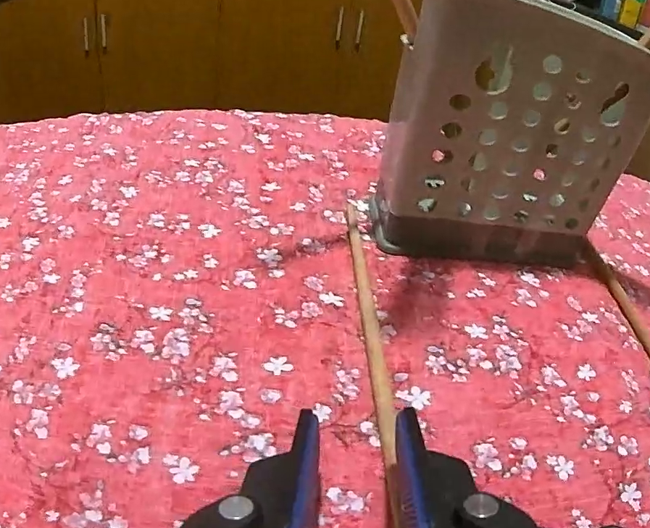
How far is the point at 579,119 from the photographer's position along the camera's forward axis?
185 mm

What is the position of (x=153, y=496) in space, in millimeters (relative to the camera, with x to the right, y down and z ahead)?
(-61, 77, 129)

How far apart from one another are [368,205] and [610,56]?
16.6 cm

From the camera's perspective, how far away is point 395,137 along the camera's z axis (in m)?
0.222

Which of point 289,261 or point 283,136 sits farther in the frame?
point 283,136

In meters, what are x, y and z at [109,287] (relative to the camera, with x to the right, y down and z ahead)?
(-0.106, 0.009, 0.200)

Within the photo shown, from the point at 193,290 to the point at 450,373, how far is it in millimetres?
123

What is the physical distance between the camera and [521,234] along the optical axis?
0.236 meters

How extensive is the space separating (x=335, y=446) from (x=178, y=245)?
136mm

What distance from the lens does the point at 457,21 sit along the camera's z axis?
0.507 feet

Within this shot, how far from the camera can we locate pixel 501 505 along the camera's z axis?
0.072 m

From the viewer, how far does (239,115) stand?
35.5 cm

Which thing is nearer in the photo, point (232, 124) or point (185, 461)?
point (185, 461)

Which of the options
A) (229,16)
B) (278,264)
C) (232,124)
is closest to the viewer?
(278,264)

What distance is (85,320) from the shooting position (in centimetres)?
18.4

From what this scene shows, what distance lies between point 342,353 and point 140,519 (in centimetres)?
10.6

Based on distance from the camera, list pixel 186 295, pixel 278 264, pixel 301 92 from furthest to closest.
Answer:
1. pixel 301 92
2. pixel 278 264
3. pixel 186 295

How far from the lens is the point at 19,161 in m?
0.288

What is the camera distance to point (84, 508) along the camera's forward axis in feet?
0.396

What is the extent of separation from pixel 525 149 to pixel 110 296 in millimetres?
212

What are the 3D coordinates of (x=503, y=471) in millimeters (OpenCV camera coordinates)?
(68, 79, 147)

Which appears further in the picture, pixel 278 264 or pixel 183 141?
pixel 183 141

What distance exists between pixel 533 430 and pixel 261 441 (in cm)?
11.1
